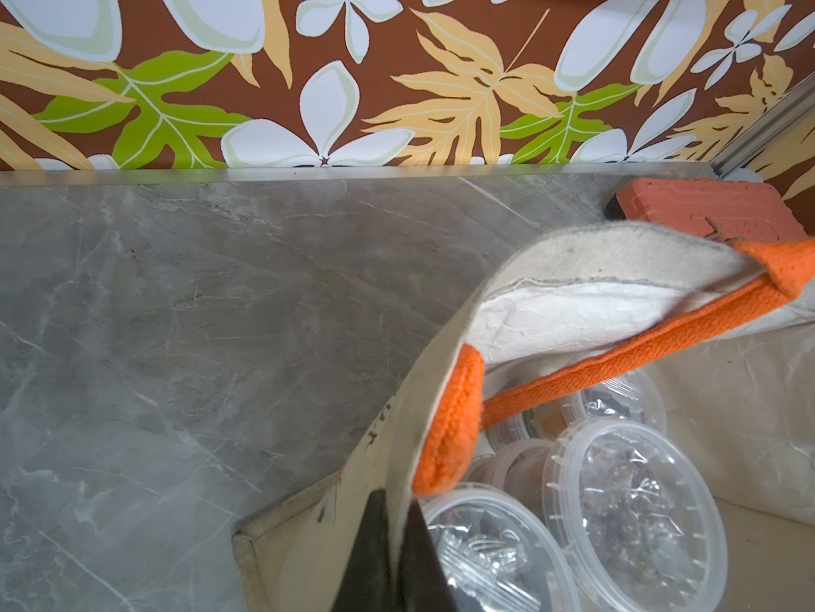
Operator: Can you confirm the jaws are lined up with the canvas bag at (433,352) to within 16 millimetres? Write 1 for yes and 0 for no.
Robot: 0
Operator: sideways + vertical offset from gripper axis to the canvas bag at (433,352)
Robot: right: 12 millimetres, up: 34 millimetres
